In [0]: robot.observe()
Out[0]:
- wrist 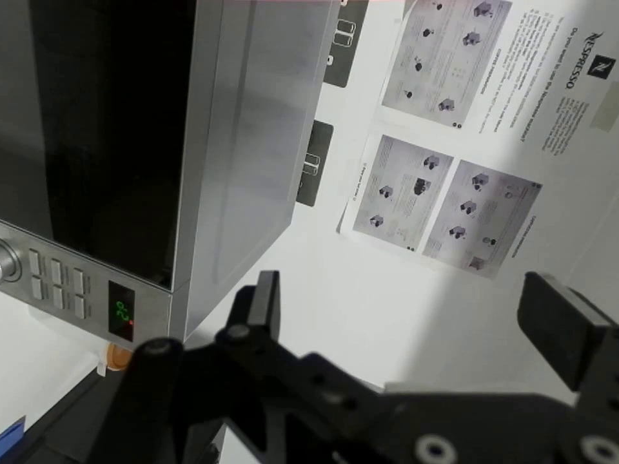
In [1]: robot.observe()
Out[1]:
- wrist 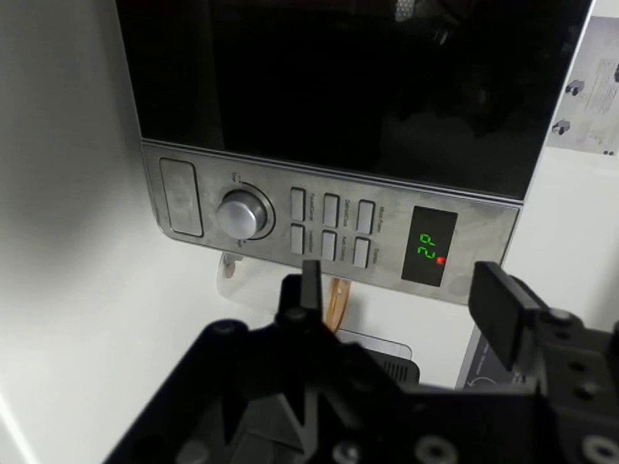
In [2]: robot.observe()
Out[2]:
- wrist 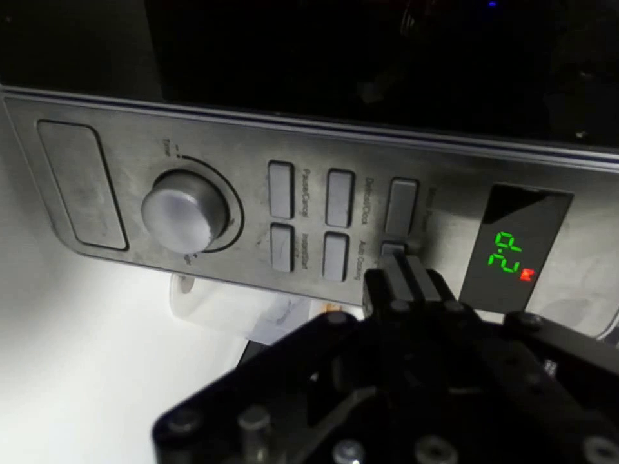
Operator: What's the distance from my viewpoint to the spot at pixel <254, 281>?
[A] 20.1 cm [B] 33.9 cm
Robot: [A] 20.1 cm
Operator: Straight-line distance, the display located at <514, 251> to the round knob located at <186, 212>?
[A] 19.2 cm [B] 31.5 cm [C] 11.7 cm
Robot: [C] 11.7 cm
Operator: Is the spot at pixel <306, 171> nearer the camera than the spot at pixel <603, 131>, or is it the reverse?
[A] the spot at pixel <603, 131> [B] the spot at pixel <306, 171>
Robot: [A] the spot at pixel <603, 131>
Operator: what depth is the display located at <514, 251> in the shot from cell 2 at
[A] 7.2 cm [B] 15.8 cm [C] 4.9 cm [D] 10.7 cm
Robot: [B] 15.8 cm
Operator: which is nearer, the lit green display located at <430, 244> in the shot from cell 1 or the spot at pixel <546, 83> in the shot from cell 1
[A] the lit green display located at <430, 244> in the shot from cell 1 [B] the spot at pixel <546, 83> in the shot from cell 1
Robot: [B] the spot at pixel <546, 83> in the shot from cell 1
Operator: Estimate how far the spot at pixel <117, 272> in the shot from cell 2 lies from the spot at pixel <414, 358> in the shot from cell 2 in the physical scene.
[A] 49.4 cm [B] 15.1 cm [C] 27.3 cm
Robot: [C] 27.3 cm
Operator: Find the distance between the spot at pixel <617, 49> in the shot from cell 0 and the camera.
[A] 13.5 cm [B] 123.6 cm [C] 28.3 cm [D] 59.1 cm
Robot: [D] 59.1 cm
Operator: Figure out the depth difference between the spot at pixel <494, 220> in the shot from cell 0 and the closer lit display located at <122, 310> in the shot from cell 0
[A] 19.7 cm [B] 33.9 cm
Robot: [B] 33.9 cm
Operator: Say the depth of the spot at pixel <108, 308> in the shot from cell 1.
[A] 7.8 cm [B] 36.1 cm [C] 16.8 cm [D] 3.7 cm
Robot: [B] 36.1 cm
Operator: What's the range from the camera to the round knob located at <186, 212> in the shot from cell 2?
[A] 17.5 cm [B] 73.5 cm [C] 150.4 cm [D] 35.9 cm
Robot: [A] 17.5 cm
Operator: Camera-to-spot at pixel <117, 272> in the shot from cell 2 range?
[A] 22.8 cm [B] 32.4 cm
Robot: [B] 32.4 cm
